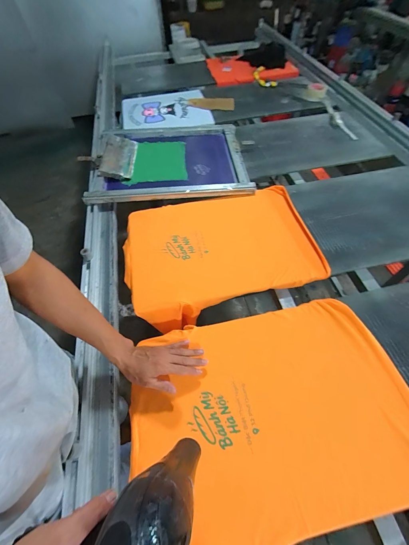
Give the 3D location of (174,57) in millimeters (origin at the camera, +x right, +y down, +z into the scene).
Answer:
(-203, -1468, 1639)

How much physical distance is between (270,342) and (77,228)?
1777 mm

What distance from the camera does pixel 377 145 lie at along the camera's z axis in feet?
3.185

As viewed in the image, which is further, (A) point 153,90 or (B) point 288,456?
(A) point 153,90

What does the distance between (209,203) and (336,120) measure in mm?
785

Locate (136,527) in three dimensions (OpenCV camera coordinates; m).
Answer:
(-0.063, 0.233, 0.220)

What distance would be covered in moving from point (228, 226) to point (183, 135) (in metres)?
0.560

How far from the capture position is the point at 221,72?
151.6 cm

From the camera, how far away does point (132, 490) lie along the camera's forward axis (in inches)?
10.24

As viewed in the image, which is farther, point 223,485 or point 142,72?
point 142,72

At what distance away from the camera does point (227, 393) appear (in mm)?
529

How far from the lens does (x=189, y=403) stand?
20.47 inches

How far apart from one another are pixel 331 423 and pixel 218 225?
0.604 m

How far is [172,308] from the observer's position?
650mm

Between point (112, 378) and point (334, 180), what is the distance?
38.97 inches

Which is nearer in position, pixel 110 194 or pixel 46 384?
pixel 46 384

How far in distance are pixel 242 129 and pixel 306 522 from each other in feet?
4.356

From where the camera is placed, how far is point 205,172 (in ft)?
3.081

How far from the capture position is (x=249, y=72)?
1.430 meters

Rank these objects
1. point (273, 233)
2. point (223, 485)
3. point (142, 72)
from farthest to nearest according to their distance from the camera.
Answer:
point (142, 72) > point (273, 233) > point (223, 485)

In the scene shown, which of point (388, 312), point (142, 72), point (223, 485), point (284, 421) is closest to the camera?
point (223, 485)

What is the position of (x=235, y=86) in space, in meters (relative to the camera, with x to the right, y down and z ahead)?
(0.179, -1.061, 1.371)

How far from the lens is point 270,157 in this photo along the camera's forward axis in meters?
1.001
